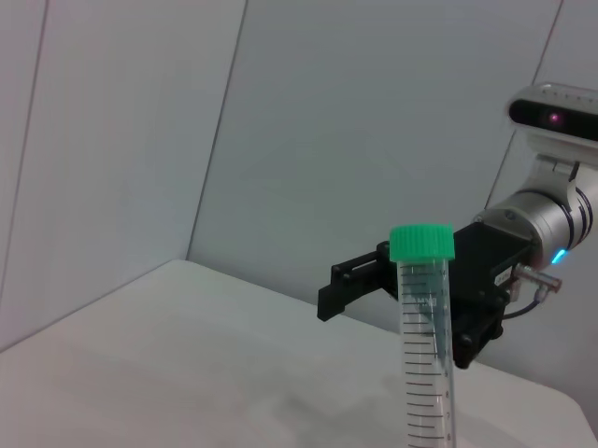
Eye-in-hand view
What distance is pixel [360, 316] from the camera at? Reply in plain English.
The depth is 31.9 inches.
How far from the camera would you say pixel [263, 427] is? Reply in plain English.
Pixel [263, 427] sits about 19.6 inches away.
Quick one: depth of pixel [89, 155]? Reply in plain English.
20.8 inches from the camera.
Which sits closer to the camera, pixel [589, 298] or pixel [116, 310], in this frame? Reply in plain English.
It looks like pixel [116, 310] is nearer.
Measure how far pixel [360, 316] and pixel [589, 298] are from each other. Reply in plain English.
They're about 11.6 inches apart.
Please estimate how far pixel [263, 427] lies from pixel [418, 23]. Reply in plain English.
They're about 20.3 inches apart.
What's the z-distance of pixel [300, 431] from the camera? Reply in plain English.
Roughly 19.9 inches.
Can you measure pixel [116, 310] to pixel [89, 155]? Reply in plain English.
Straight line: 7.2 inches.
